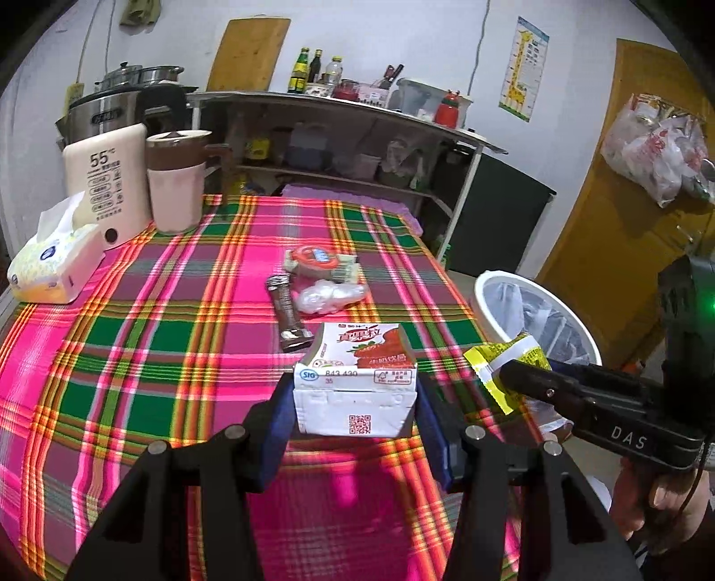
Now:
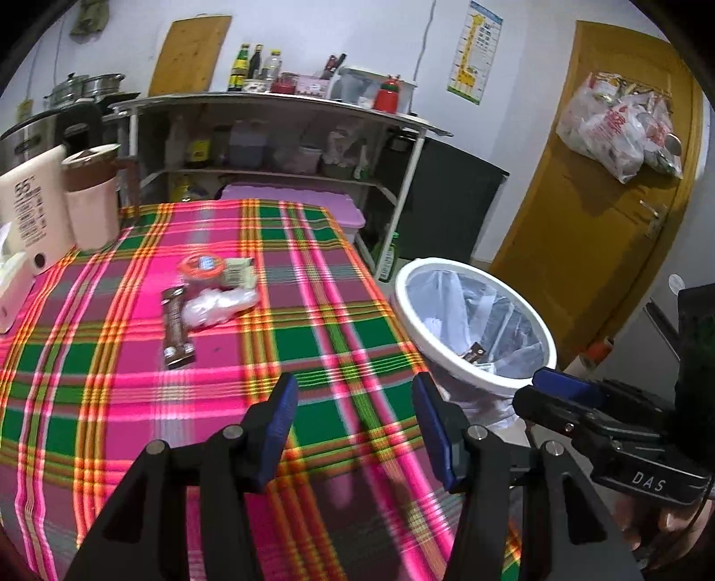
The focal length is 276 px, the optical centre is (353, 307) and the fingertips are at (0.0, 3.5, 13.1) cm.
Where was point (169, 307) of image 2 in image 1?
[278, 293]
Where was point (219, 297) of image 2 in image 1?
[334, 288]
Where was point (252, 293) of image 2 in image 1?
[361, 288]
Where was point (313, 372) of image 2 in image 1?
[421, 361]
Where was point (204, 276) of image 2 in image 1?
[321, 267]
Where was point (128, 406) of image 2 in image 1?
[240, 386]
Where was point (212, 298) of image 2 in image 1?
[329, 288]
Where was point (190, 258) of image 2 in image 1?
[303, 249]
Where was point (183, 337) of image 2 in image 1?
[297, 323]
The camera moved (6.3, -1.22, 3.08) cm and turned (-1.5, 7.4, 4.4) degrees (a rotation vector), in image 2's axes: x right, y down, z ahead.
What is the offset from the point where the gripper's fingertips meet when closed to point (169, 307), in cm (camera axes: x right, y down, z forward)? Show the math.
Same point in image 1: (278, 293)
Lens distortion: too large to triangulate
Depth by eye ≈ 20.5 cm
Right of the camera ≈ -16.4 cm
Down from the camera ≈ 0.0 cm
From the fingertips = (right, down, depth) - fingertips = (-16.4, 0.0, 20.5) - (0.0, 3.5, 13.1) = (-16.4, -3.5, 7.4) cm
Would the fingertips close on that exact spot? no
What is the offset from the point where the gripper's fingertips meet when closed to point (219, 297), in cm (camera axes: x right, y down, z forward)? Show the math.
Same point in image 1: (334, 288)
Lens distortion: too large to triangulate
Depth by eye ≈ 21.2 cm
Right of the camera ≈ -11.3 cm
Down from the camera ≈ -0.8 cm
From the fingertips = (right, down, depth) - fingertips = (-11.3, -0.8, 21.2) - (0.0, 3.5, 13.1) = (-11.3, -4.3, 8.1) cm
Would the fingertips close on that exact spot? no
